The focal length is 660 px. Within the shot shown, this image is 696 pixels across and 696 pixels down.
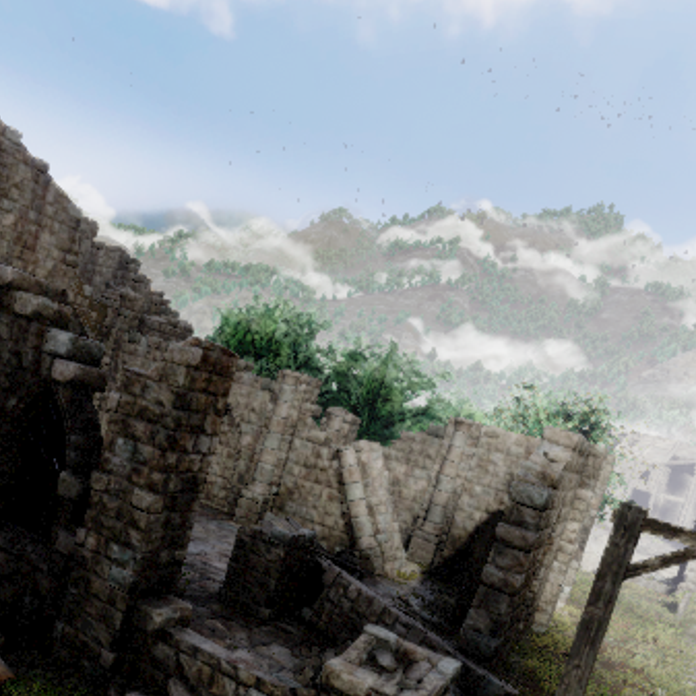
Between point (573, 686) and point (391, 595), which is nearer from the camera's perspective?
point (573, 686)

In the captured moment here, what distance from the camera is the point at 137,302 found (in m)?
30.0

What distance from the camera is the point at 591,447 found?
20859 mm

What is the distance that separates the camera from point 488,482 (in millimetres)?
27070

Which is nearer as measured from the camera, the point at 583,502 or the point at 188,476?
the point at 188,476

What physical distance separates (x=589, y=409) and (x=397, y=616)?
69.7ft

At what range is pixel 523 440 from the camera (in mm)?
26938

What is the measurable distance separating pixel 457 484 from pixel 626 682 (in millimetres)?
10403

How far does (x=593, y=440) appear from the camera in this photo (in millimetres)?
31325

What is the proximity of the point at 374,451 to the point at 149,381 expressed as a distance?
49.7 ft

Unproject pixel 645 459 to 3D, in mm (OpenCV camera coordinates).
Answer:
(29822, 12221, 73780)

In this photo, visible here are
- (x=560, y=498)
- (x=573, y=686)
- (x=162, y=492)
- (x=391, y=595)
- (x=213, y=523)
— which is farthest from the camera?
(x=213, y=523)

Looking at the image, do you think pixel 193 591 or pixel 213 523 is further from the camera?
pixel 213 523

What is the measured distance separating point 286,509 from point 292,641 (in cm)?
1129

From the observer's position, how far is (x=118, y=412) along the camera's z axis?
10.2 metres

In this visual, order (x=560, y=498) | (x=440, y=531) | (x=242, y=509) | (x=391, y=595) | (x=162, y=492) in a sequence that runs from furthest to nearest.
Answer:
(x=440, y=531) → (x=242, y=509) → (x=391, y=595) → (x=560, y=498) → (x=162, y=492)

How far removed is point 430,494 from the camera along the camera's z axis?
27.5 meters

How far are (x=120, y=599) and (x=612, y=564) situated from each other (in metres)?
6.90

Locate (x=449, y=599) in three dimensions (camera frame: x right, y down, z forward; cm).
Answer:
(323, 826, 2136)

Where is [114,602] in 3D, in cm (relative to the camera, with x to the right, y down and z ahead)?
(-366, 401, 951)

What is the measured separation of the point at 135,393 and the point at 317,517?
15.2 meters

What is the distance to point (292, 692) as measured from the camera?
8492 mm

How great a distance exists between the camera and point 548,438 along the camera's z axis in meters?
17.0
